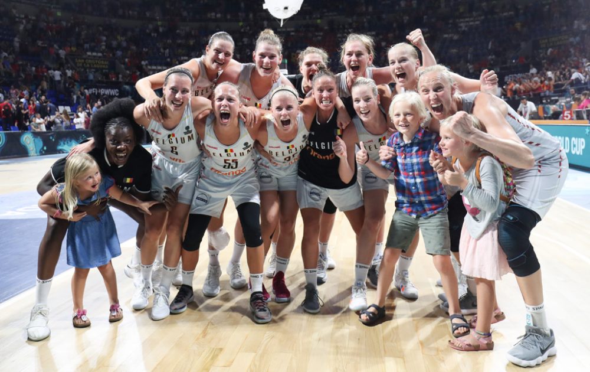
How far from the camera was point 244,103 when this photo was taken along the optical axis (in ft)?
13.6

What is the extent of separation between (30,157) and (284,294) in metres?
13.1

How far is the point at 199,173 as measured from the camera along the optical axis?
365 centimetres

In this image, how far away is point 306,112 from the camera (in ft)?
11.4

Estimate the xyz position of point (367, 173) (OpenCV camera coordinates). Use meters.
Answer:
(0.59, -0.10, 3.67)

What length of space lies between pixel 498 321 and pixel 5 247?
486 cm

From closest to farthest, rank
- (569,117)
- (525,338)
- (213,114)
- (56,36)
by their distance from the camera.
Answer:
1. (525,338)
2. (213,114)
3. (569,117)
4. (56,36)

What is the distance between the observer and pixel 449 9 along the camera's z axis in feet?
84.0

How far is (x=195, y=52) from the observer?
26.5 m

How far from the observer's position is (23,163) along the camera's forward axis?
12.2 metres

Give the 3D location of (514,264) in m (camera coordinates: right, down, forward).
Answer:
(1.23, 0.44, 2.55)

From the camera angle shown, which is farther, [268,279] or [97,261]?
[268,279]

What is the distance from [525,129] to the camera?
272cm

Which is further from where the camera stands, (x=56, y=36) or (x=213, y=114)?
(x=56, y=36)

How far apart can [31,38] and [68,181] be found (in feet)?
74.6

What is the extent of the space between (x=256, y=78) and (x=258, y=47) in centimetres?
29

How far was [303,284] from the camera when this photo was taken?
406cm

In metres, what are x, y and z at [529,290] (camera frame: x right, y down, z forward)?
(1.33, 0.59, 2.58)

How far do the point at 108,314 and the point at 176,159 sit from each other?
1.26 meters

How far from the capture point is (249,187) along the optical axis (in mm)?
3545

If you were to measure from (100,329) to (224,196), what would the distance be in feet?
4.16

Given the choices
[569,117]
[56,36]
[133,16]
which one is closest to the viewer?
[569,117]

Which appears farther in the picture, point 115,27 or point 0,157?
point 115,27
